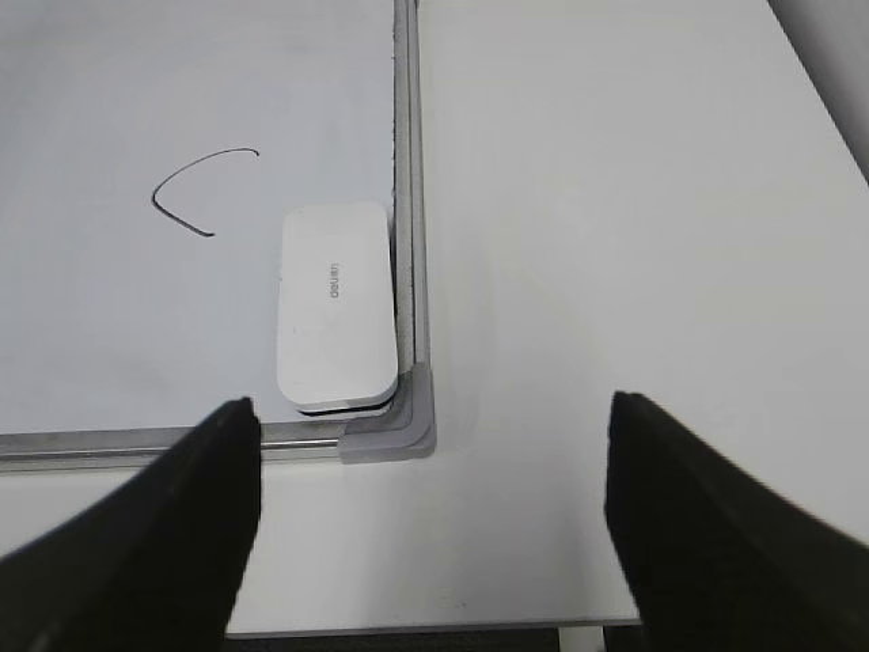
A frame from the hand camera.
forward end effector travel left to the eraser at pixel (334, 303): 0.229 m
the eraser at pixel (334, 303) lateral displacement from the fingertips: left 0.048 m
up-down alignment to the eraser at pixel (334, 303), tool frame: down 0.077 m
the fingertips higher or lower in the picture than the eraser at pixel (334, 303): lower
